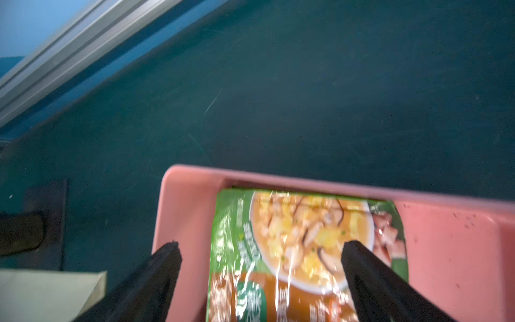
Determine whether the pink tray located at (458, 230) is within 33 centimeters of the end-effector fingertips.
Yes
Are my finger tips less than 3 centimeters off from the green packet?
No
